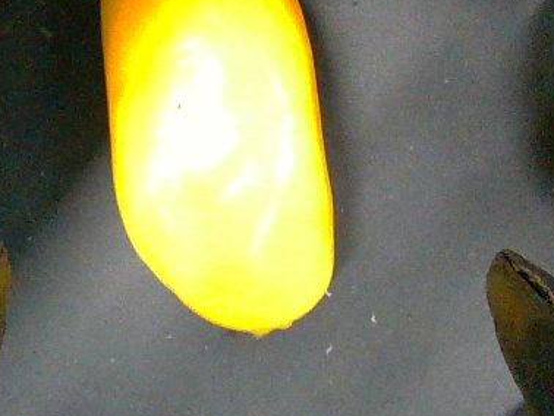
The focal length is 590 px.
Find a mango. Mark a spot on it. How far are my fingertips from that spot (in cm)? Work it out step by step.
Where the fingertips would meet: pixel (245, 268), depth ~ 10.0 cm
Mango: pixel (213, 122), depth ~ 14.4 cm
Ahead = object depth - fingertip depth = 14.4 - 10.0 = 4.4 cm
Right of the fingertips ~ -0.5 cm
Down from the fingertips ~ -2.6 cm
Distance = sqrt(ahead**2 + right**2 + down**2) = sqrt(4.4**2 + (-0.5)**2 + (-2.6)**2) = 5.1 cm
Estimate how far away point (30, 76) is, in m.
0.204
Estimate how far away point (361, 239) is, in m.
0.188
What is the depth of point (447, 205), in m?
0.182
